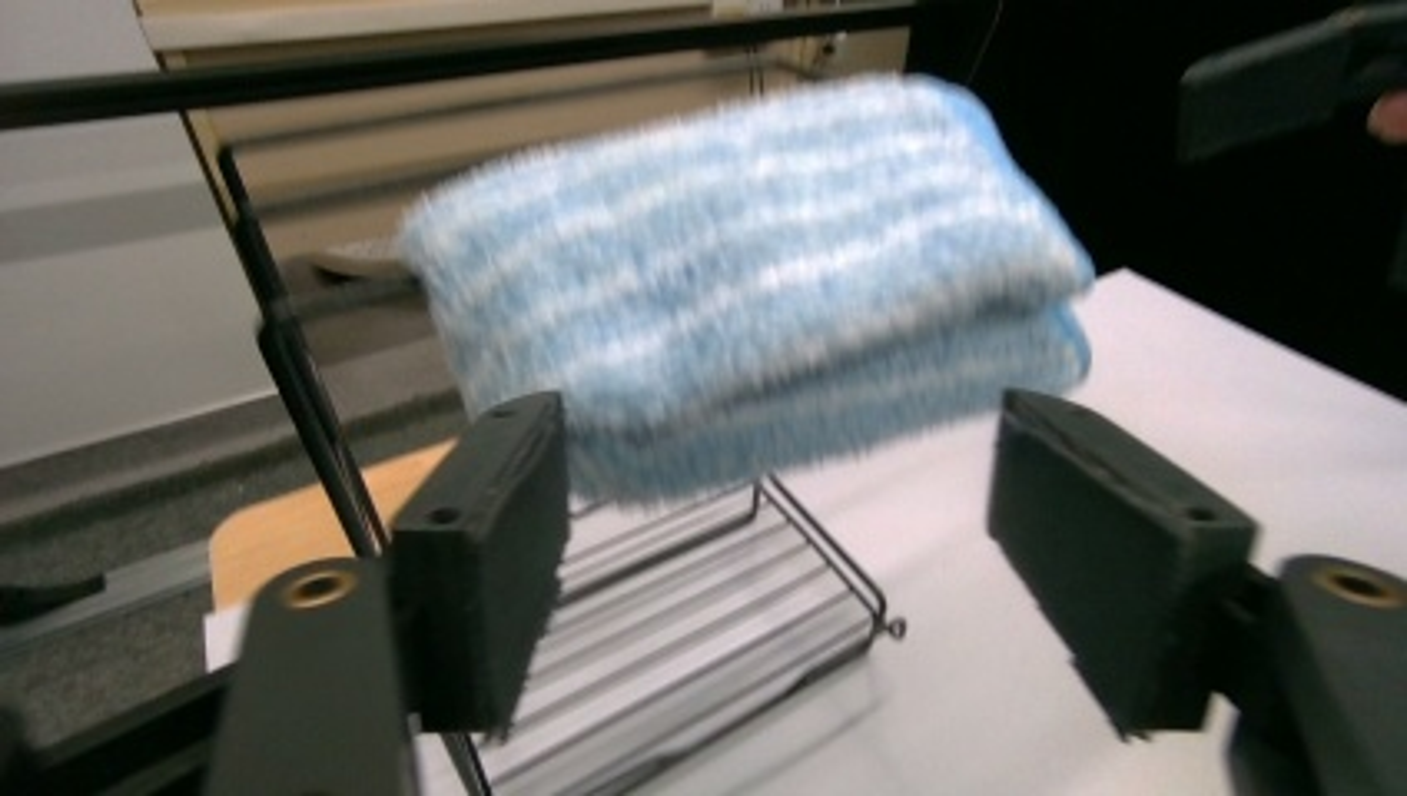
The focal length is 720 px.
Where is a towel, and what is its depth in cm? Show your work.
Position in the image: (778, 273)
Edge pixels: (453, 361), (1052, 212)
Span in pixels = sqrt((1052 - 453)**2 + (361 - 212)**2) = 617 px
Actual span ~ 13.0 cm
Distance = focal length * actual span / span in pixels = 720 * 13.0 / 617 = 15.2 cm
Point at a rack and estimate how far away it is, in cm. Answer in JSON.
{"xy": [675, 655], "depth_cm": 37.1}
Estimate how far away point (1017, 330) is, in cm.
16.1
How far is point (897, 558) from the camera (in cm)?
42.5
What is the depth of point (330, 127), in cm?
120.7
